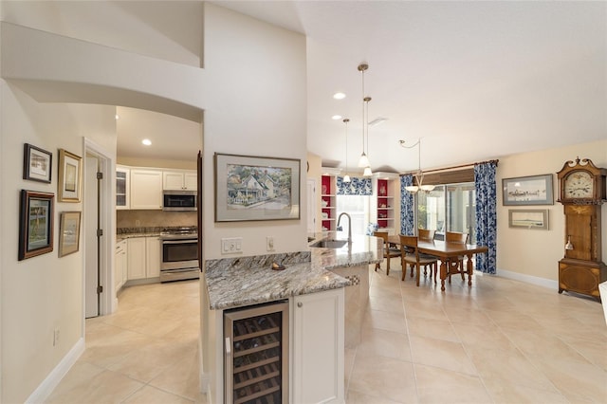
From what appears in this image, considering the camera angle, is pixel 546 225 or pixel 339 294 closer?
pixel 339 294

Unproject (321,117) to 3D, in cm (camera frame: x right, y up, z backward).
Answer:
(32, 145, -446)

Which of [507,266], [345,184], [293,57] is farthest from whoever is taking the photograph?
[345,184]

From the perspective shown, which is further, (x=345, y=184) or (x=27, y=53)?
(x=345, y=184)

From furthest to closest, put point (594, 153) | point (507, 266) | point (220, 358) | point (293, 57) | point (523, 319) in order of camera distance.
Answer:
point (507, 266) → point (594, 153) → point (523, 319) → point (293, 57) → point (220, 358)

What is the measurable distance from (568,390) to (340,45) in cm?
336

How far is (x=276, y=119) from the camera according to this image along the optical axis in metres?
2.16

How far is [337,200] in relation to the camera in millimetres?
7105

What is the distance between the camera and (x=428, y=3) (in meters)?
1.83

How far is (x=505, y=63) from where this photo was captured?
8.61 feet

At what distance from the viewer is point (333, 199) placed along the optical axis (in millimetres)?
6781

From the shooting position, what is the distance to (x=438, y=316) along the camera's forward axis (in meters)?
3.38

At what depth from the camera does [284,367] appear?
1594 mm

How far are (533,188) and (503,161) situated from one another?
0.77 metres

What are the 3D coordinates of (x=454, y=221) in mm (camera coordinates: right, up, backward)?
(3733, -480, -6469)

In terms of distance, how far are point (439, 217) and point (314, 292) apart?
622 cm

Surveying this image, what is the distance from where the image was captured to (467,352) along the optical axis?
2.55m

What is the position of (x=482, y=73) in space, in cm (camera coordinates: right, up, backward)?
(193, 139, -283)

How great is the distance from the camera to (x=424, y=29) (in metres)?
2.10

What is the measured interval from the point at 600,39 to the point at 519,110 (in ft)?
5.21

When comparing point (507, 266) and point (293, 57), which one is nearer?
point (293, 57)

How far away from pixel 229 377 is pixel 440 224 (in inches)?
263

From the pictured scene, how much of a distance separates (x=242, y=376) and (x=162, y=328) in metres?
2.04
